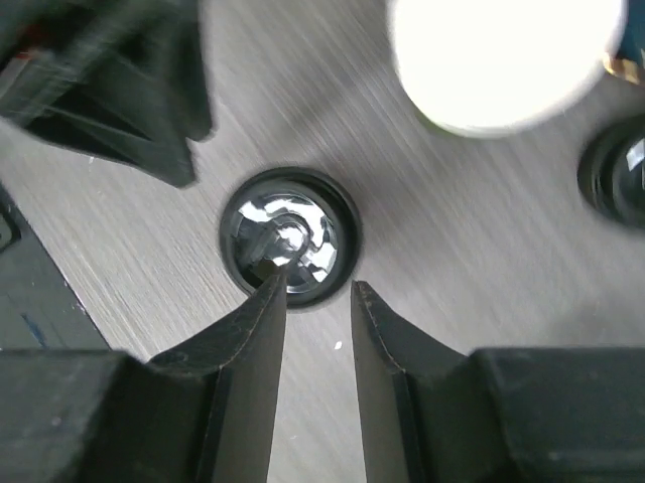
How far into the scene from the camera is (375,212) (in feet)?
1.04

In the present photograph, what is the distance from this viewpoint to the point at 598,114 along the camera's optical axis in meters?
0.28

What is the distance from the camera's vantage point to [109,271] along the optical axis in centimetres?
36.5

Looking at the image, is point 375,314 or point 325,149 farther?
point 325,149

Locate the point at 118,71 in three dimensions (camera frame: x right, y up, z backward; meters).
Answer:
(-0.075, 0.062, -0.143)

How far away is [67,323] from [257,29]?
0.32 m

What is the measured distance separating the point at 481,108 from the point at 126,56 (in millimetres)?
139

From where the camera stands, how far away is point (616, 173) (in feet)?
0.82

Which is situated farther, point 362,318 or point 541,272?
point 541,272

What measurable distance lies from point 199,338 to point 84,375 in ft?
0.18

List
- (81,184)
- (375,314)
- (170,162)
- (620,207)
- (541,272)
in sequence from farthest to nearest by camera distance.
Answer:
1. (81,184)
2. (541,272)
3. (620,207)
4. (170,162)
5. (375,314)

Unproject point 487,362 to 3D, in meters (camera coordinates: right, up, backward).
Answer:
(0.014, -0.011, -0.035)

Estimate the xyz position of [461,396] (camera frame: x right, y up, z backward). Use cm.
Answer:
(1.4, -1.6, -4.1)

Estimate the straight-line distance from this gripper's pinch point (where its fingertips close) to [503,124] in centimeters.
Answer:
10.6

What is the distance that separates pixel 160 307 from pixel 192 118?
21.3cm

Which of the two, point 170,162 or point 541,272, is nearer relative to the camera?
point 170,162

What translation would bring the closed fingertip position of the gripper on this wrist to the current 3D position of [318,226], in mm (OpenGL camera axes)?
(0, 26, -69)

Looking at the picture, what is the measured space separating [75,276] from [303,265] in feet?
0.89

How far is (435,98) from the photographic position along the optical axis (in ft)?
0.55

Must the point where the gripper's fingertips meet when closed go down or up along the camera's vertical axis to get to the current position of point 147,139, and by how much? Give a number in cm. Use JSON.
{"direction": "up", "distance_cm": 6.4}

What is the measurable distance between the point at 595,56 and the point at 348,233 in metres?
0.13

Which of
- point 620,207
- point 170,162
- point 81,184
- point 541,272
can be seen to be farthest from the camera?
point 81,184

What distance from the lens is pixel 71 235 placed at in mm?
368

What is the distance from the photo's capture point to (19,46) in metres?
0.12

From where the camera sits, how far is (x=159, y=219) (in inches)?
13.80

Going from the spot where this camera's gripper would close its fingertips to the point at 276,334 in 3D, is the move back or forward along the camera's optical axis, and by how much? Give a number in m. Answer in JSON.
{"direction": "back", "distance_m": 0.032}

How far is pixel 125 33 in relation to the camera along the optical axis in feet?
0.43
